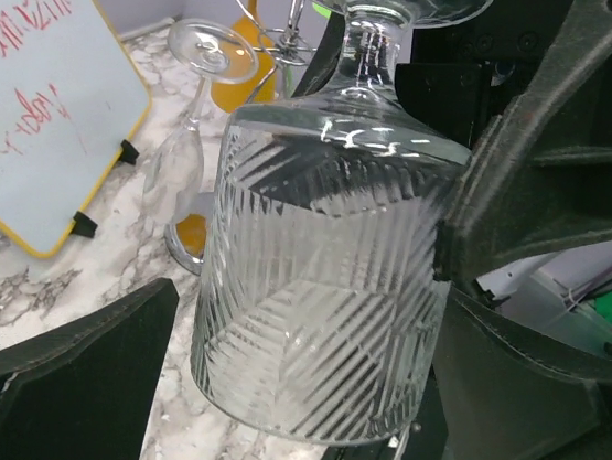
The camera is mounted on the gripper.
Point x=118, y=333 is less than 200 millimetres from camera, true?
yes
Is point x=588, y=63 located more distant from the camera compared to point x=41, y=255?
no
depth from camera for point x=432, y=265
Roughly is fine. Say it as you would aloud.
ninety-four millimetres
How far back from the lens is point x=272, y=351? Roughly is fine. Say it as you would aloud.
ninety-six millimetres
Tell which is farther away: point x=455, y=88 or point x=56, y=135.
point x=56, y=135
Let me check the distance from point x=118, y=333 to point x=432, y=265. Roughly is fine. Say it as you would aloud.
seventy-seven millimetres
